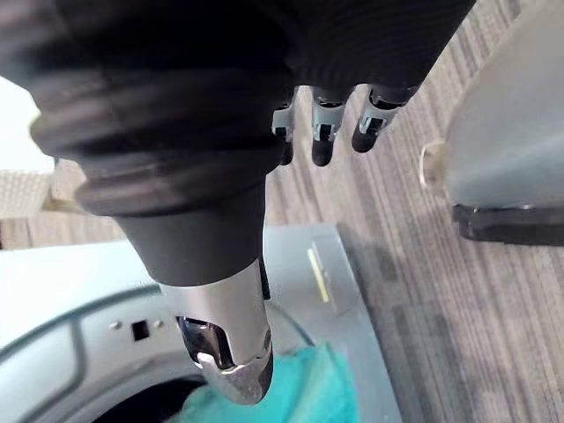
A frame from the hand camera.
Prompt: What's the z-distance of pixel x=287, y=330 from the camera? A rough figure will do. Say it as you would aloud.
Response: Fifteen inches

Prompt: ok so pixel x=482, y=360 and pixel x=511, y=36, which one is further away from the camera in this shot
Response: Pixel x=482, y=360

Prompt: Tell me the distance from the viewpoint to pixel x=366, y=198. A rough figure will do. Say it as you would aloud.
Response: Twenty-one inches

